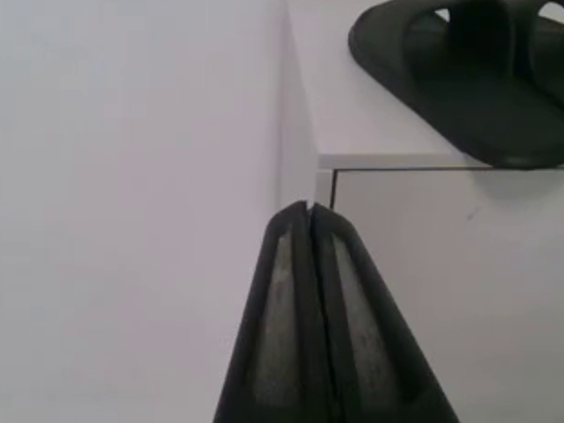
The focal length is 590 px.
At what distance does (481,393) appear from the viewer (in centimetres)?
37.9

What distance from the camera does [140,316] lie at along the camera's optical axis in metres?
0.624

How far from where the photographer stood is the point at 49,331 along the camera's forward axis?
0.627 metres

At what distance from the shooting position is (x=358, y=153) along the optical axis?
0.257m

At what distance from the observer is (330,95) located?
0.302 meters

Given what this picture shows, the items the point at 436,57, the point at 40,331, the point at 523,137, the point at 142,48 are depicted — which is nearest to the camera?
the point at 523,137

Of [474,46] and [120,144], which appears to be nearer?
[474,46]

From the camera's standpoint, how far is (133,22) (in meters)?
0.455

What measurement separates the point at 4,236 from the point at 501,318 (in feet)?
1.470

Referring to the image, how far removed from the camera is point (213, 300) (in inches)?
24.38

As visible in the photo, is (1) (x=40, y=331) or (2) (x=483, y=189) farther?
(1) (x=40, y=331)

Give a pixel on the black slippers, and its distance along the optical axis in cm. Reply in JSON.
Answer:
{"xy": [532, 48], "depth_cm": 31.1}

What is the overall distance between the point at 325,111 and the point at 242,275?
336 mm

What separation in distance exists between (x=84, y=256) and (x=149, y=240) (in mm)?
69

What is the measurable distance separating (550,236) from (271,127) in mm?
269

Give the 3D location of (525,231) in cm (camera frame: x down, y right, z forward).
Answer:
(1.0, 11.9, 29.5)

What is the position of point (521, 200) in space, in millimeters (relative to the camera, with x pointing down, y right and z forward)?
(-5, 112, 282)

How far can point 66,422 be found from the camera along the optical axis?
72.4cm
